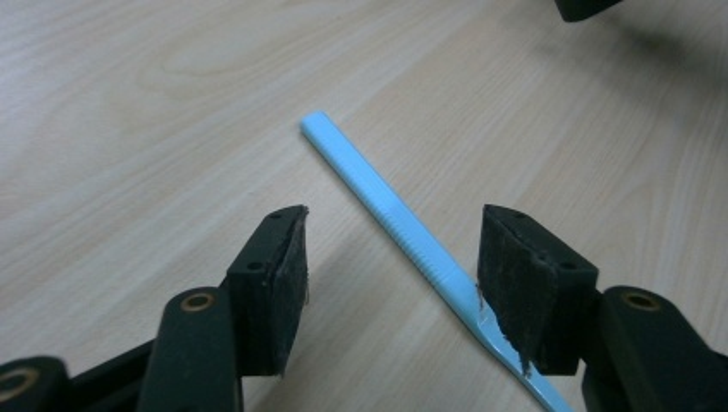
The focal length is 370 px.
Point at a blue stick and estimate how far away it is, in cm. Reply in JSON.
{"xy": [387, 201], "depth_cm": 14.2}
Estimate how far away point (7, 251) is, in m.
0.116
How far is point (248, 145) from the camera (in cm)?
15.0
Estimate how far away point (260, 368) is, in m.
0.071
